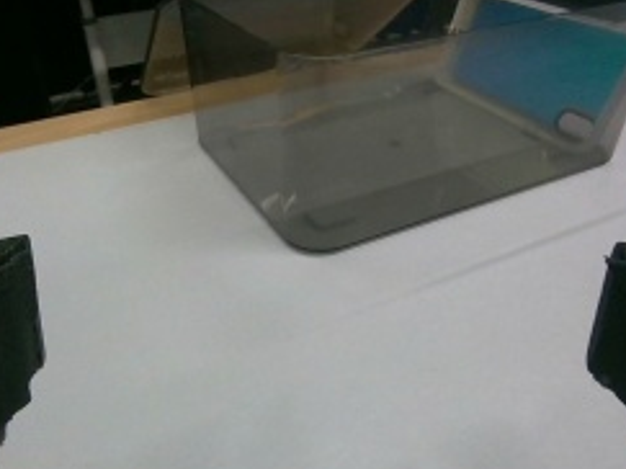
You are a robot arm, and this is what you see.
The smoky box at (413, 86) is at a depth of 24.7 centimetres.
From the viewpoint, the spot at pixel (276, 346) is farther than the spot at pixel (57, 431) by approximately 3.7 centimetres.
From the smoky box at (413, 86) to the spot at pixel (449, 292) it is 9.2 centimetres.
